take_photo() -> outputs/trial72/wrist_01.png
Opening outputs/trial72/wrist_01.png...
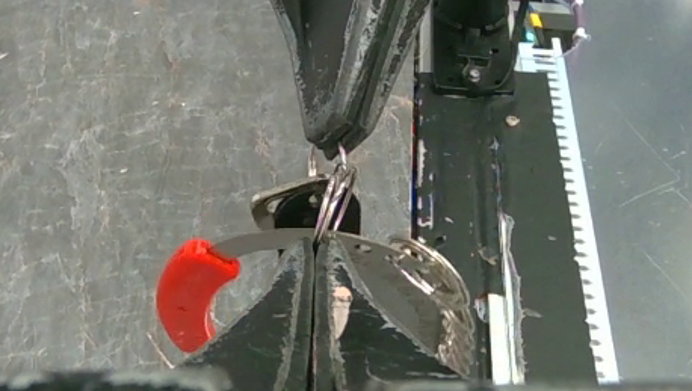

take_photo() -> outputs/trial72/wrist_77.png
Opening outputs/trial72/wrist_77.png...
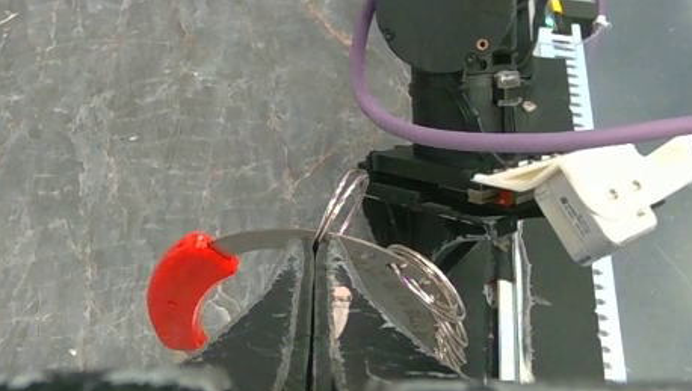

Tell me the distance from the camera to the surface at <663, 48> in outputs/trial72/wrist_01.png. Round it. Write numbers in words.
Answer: Sixty centimetres.
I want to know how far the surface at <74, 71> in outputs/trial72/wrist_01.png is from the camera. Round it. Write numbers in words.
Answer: Fifty-six centimetres.
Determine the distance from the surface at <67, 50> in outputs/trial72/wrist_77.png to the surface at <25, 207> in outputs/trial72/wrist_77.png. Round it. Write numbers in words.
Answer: Sixteen centimetres.
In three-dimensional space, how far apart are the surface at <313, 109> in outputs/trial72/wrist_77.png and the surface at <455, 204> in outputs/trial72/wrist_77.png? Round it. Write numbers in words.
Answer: Twenty-one centimetres.
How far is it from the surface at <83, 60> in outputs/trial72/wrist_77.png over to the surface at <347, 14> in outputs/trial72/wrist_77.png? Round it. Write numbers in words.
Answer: Twenty-three centimetres.
